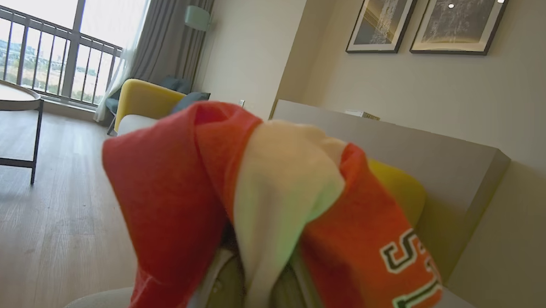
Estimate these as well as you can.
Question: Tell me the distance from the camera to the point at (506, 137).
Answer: 3.7 ft

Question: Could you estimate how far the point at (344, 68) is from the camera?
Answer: 6.2 ft

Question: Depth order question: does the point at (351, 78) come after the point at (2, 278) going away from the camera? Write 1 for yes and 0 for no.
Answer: 1

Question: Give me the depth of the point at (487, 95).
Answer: 4.0 ft

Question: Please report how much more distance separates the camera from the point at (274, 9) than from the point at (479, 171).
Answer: 4.1 ft

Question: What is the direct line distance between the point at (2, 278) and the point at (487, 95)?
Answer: 6.3 ft

